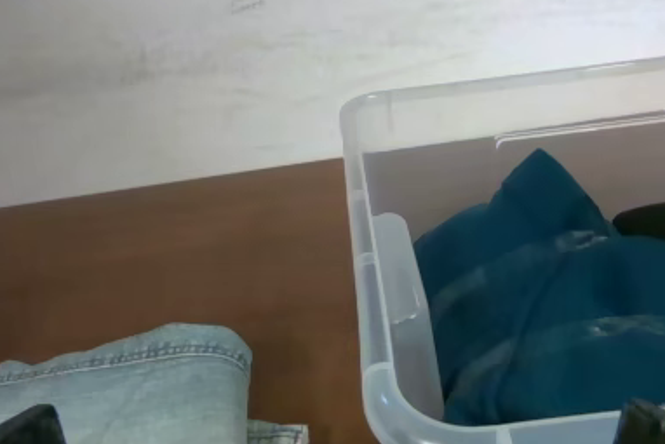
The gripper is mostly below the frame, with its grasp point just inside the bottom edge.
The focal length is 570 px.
is the gripper right of the blue garment @ 564,298
Yes or no?
Answer: no
Along the approach vector, what's the offset from the TCP to the blue garment @ 564,298, in mm?
Answer: 157 mm more.
